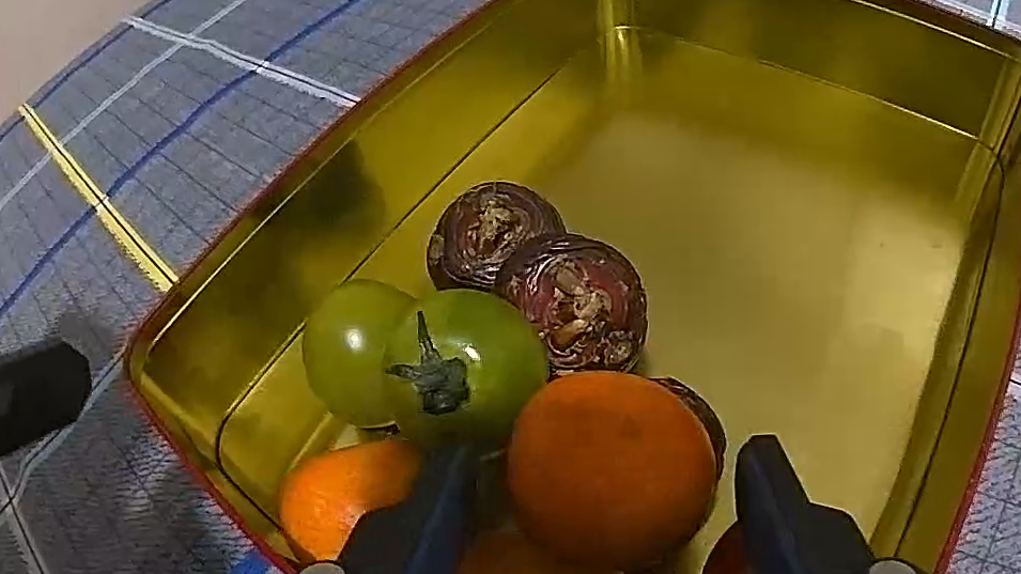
Q: Need depth of the green tomato located at (467,359) from the camera. (Unit: m) Number only.
A: 0.124
Q: I need the width of the orange located at (609,461). (Unit: m) Number only.
A: 0.037
Q: If I'm looking through this camera, how far away is the orange located at (609,461) in m? Number only.
A: 0.106
